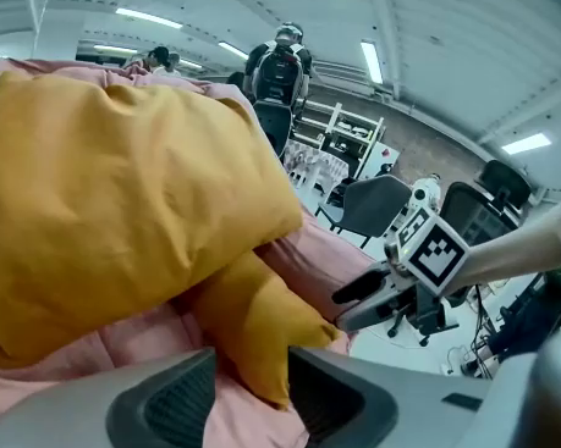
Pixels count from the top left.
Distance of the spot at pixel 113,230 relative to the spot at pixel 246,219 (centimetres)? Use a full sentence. A string stretched from the spot at pixel 246,219 to the spot at pixel 113,230 would measure 15.1 cm.
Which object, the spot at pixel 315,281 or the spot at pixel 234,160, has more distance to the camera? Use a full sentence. Between the spot at pixel 315,281 and the spot at pixel 234,160, the greater distance from the camera belongs to the spot at pixel 315,281.
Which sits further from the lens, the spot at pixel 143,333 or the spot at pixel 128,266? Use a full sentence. Measured from the camera, the farther of the spot at pixel 128,266 and the spot at pixel 143,333 is the spot at pixel 143,333.
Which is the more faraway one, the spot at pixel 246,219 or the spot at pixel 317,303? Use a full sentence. Of the spot at pixel 246,219 and the spot at pixel 317,303, the more remote from the camera is the spot at pixel 317,303.
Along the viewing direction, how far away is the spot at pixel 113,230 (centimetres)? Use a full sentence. The scene depth at the spot at pixel 113,230 is 10.4 cm.
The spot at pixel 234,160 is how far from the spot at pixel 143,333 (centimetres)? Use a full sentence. The spot at pixel 143,333 and the spot at pixel 234,160 are 30.8 cm apart.
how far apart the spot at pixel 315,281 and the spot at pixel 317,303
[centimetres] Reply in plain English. Straight-line distance, the spot at pixel 315,281 to the spot at pixel 317,303: 5.0 cm.
